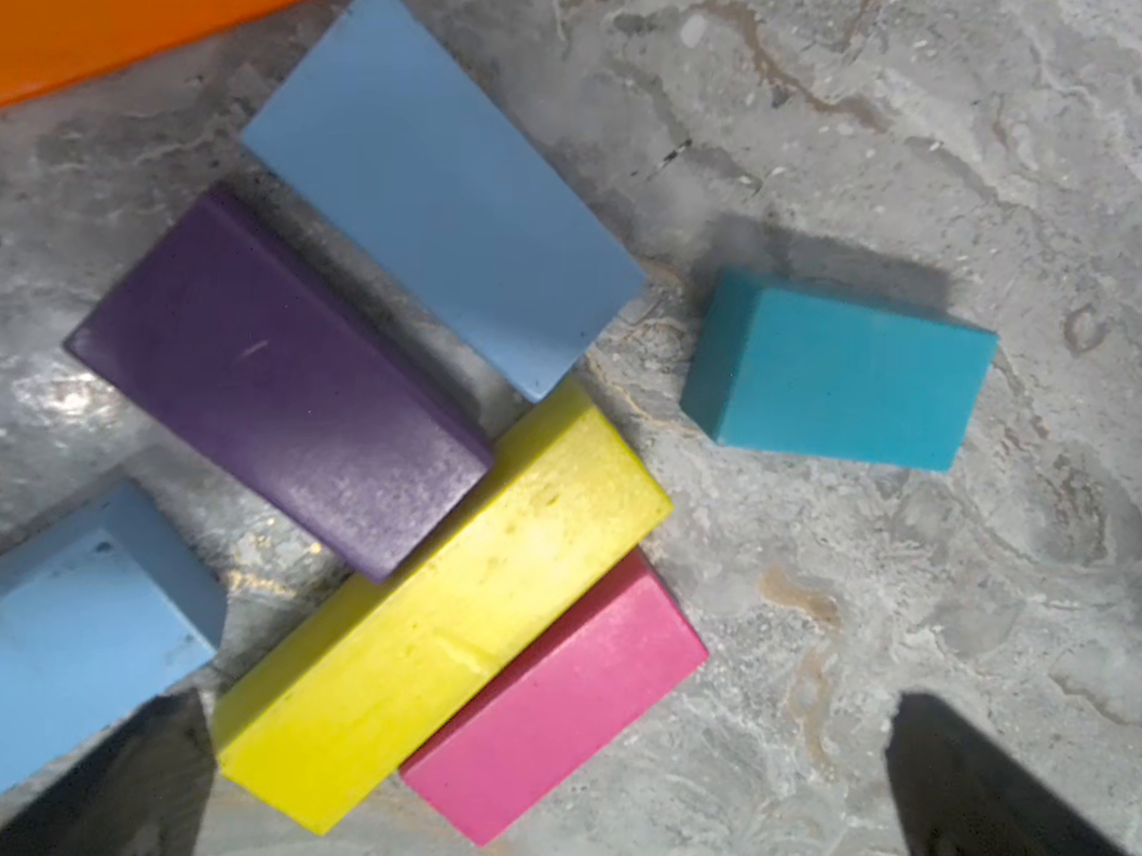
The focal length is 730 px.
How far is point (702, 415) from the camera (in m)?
0.140
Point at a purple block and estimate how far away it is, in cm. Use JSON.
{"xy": [235, 349], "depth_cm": 10.5}
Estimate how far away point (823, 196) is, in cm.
14.3
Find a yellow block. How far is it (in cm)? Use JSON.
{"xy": [394, 654], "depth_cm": 13.0}
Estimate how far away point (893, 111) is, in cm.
14.2
